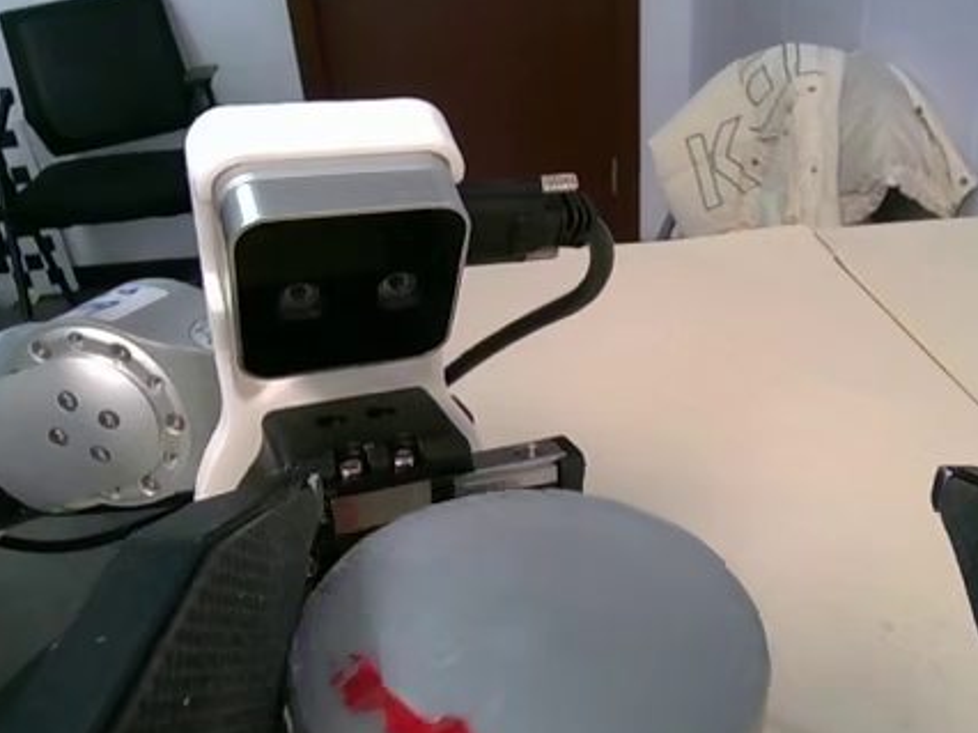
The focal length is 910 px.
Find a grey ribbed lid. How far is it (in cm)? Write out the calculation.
Pixel: (565, 623)
Edges: (295, 665), (767, 665)
Size in the image = 767 − 295 = 472 px
Physical size ≈ 4.8 cm
Distance from the camera = focal length × physical size / size in the image = 910 × 4.8 / 472 = 9.3 cm
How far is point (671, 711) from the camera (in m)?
0.085
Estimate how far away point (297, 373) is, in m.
0.172
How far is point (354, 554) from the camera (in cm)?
10.4
